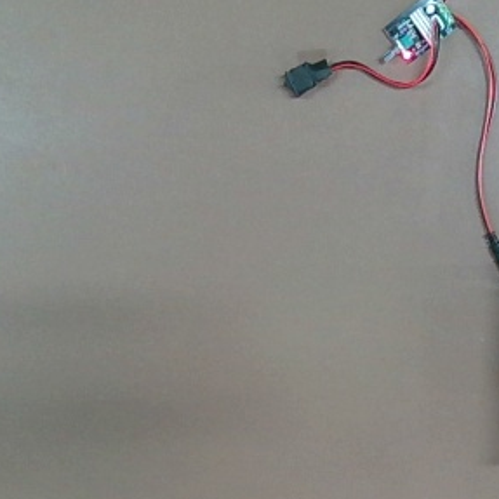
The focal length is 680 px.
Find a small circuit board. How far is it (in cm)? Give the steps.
Location: (411, 33)
Edges: (384, 55), (446, 7)
Apparent size = sqrt((446 - 384)^2 + (55 - 7)^2) = 78 px
True size ≈ 6.1 cm
Distance from the camera = focal length * true size / apparent size = 680 * 6.1 / 78 = 53.2 cm
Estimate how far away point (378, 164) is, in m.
0.575
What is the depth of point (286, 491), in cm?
63.6
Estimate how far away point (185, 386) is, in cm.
61.5
